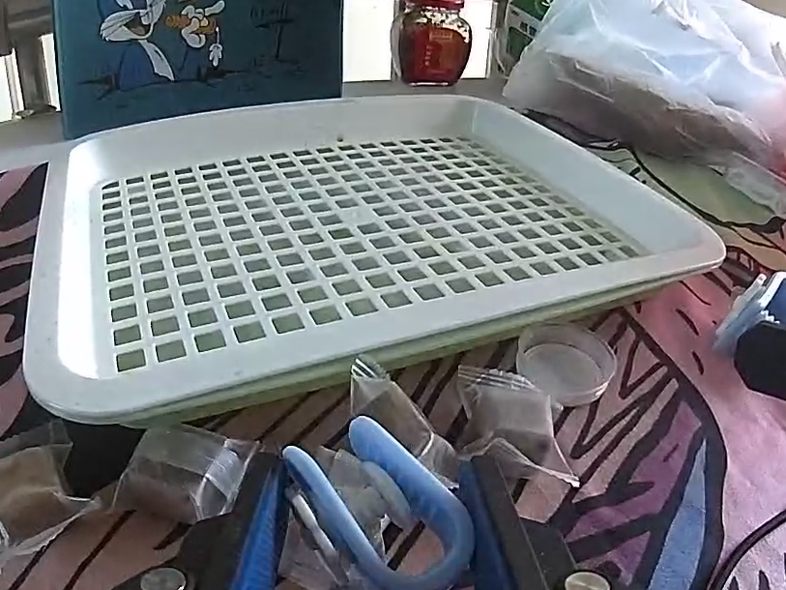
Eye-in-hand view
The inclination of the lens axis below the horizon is 35°.
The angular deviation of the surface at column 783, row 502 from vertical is 90°.
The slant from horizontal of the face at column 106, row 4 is 85°.
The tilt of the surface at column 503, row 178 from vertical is 89°.
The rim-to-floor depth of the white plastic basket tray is 3 centimeters.
